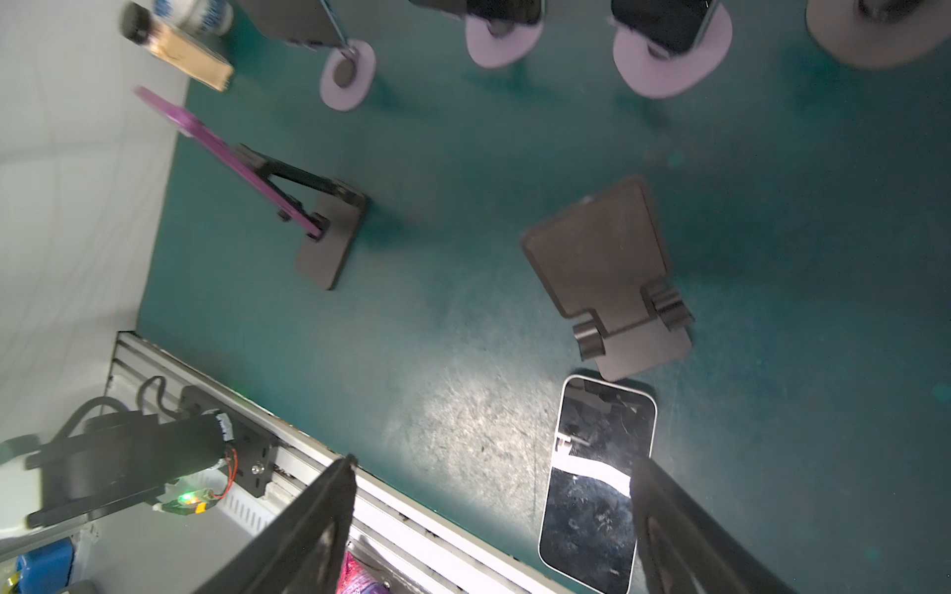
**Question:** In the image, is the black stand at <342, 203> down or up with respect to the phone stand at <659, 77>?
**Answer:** Down

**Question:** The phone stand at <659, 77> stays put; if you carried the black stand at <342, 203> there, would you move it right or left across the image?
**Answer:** Right

